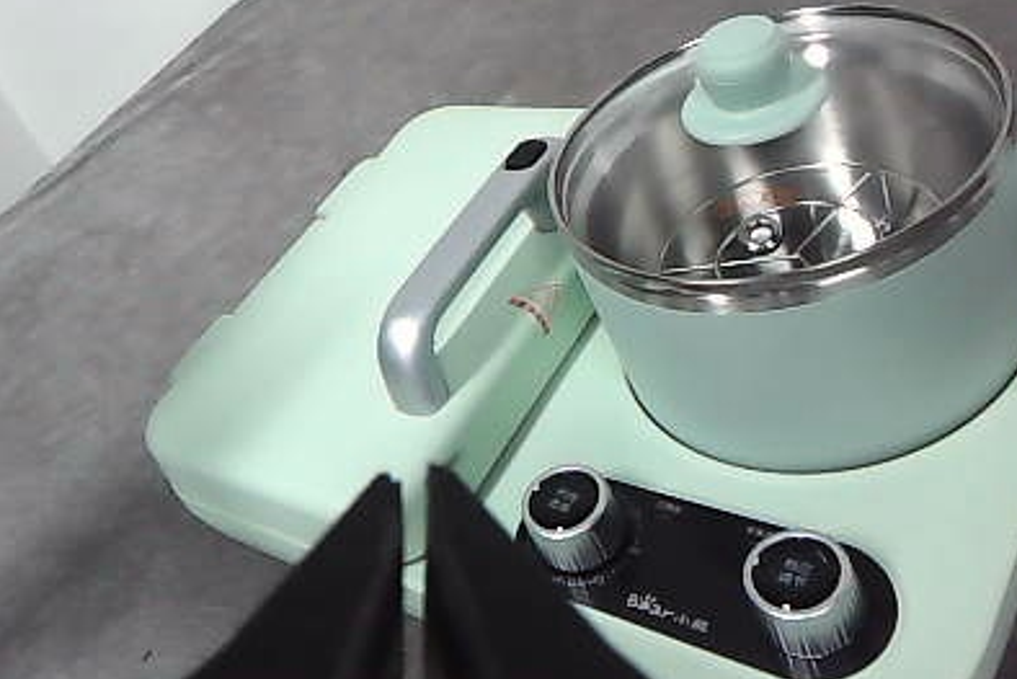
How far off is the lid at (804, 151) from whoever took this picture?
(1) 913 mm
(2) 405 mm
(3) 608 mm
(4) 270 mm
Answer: 2
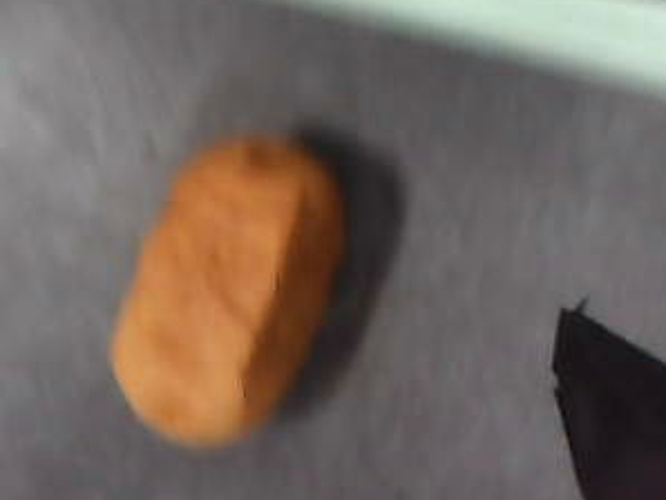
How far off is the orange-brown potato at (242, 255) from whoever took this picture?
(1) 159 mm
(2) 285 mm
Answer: 2
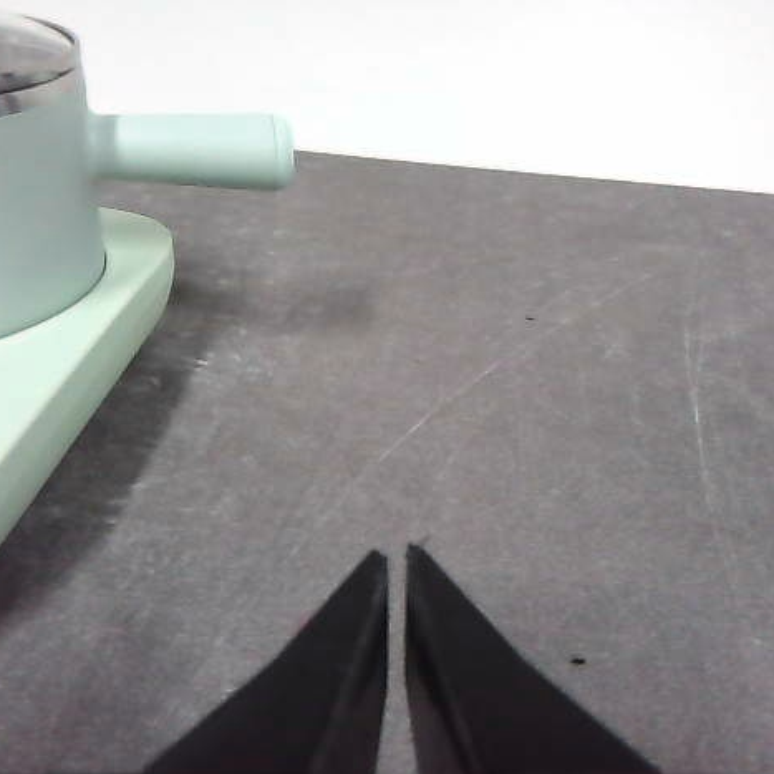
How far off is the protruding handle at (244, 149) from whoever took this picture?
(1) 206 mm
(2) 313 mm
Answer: 2
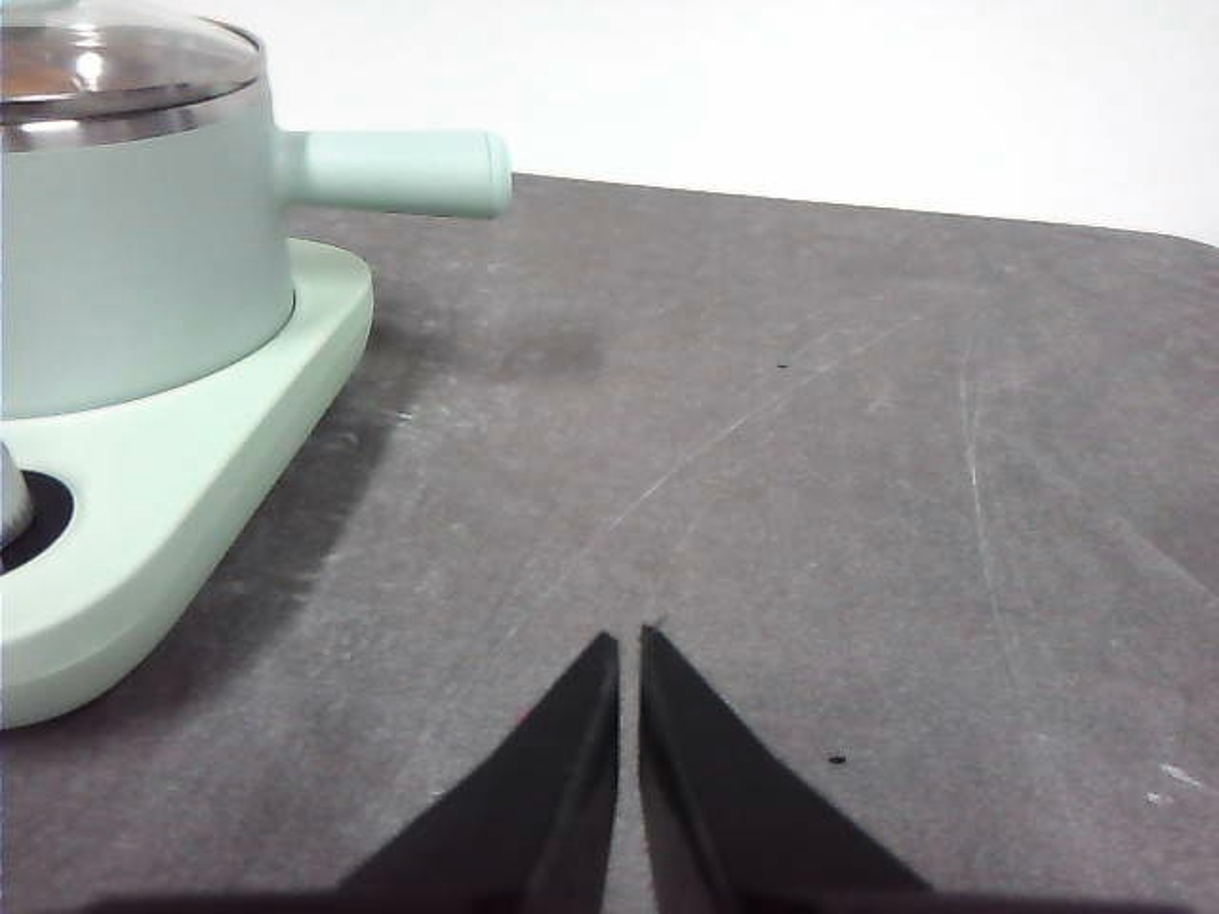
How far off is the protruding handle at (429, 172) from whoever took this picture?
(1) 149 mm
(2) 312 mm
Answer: 2
